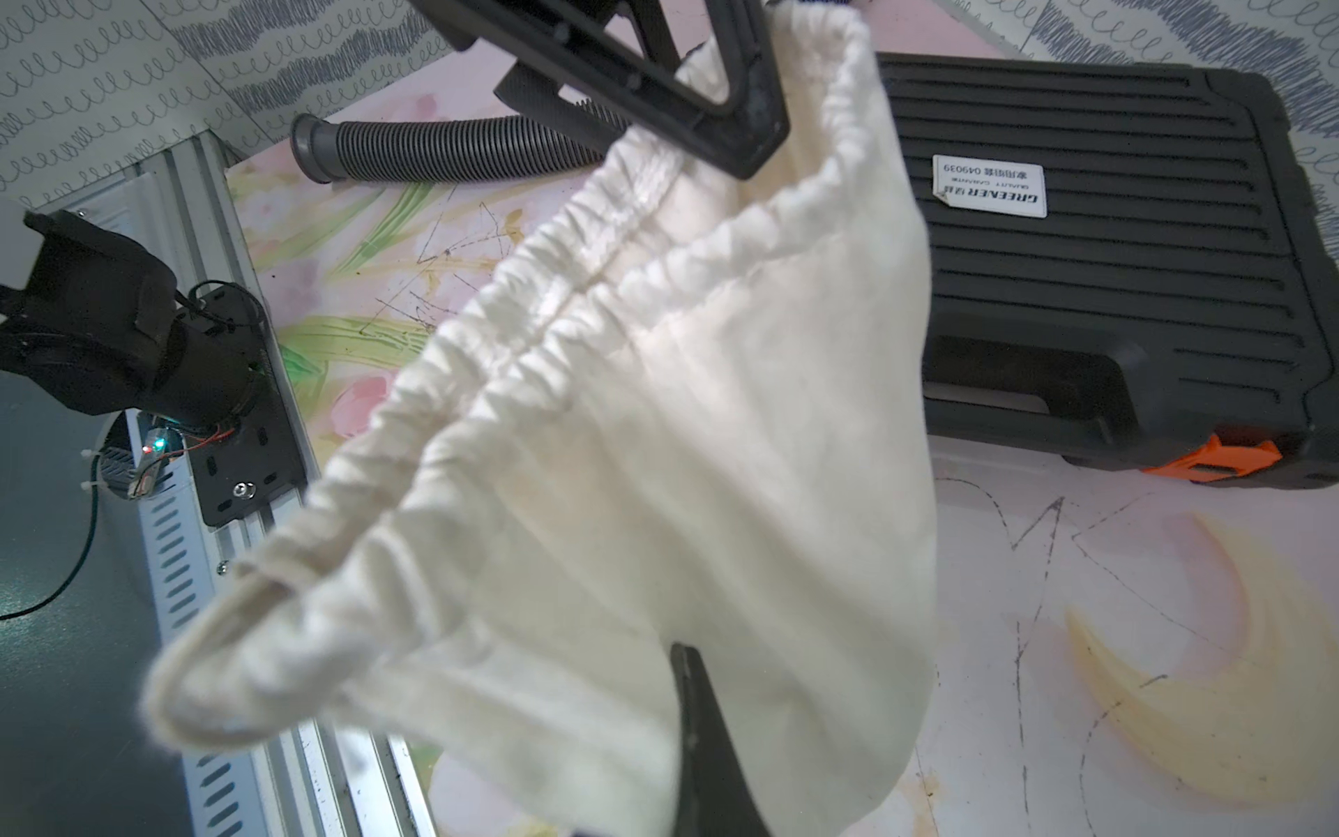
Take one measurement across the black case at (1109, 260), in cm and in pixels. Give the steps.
Physical size ~ 27.3 cm
Opposite edges: (1102, 467), (1116, 66)
Size in pixels = sqrt((1116 - 1102)**2 + (467 - 66)**2) = 401 px
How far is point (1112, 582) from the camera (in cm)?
29.8
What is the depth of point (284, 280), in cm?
42.6
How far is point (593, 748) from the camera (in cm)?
7.7
